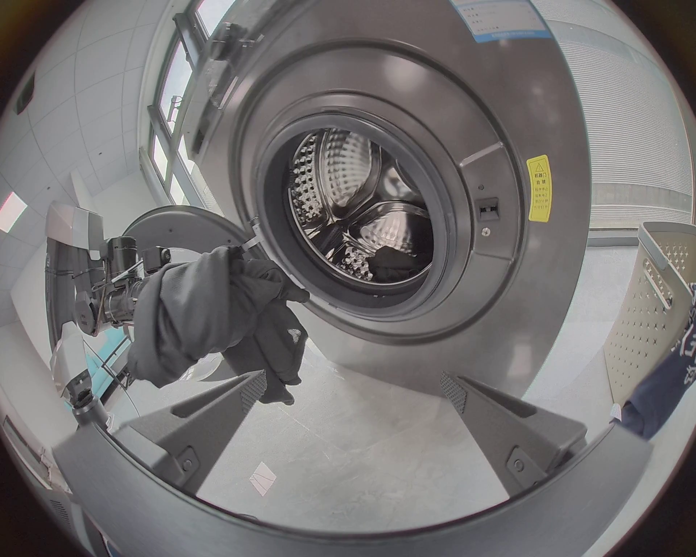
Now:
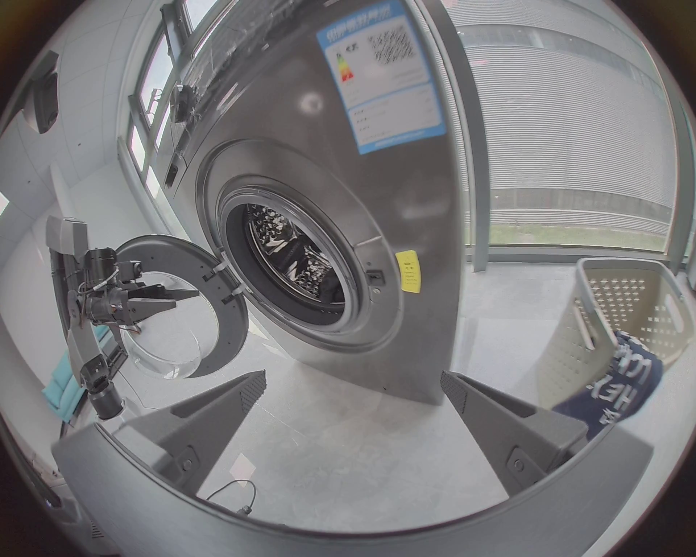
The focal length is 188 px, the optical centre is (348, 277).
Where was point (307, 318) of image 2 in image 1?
[360, 303]
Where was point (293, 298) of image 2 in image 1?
[339, 282]
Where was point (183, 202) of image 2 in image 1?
[212, 169]
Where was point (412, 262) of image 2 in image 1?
[544, 173]
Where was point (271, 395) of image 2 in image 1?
[303, 404]
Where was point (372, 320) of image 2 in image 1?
[468, 285]
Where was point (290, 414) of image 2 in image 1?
[326, 426]
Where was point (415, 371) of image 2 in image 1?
[504, 358]
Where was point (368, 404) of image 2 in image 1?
[423, 412]
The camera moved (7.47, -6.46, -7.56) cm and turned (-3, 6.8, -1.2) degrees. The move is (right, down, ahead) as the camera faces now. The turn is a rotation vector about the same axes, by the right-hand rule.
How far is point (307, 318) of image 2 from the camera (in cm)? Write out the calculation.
Same point in image 1: (360, 303)
Lens distortion: small
With the camera's turn undone = (360, 303) rotated by (3, -6.8, 1.2) degrees = (337, 293)
Shift in x = 337 - 307 = 30 px
Pixels from centre = 337 - 348 = -11 px
Depth = (focal length · move right - pixels from centre · move ahead) / shift = (188 · 7.47 - (-11) · (-7.56)) / 30 = (1404.36 - 83.16) / 30 = 1321.2 / 30 = 44.0 cm
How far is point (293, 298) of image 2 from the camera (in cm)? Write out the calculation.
Same point in image 1: (339, 282)
Lens distortion: small
With the camera's turn undone = (339, 282) rotated by (3, -6.8, 1.2) degrees = (316, 272)
Shift in y = 272 - 298 = -26 px
Pixels from centre = 272 - 277 = -5 px
Depth = (focal length · move down - pixels from centre · move ahead) / shift = (188 · (-6.46) - (-5) · (-7.56)) / (-26) = (-1214.48 - 37.8) / (-26) = -1252.28 / (-26) = 48.2 cm
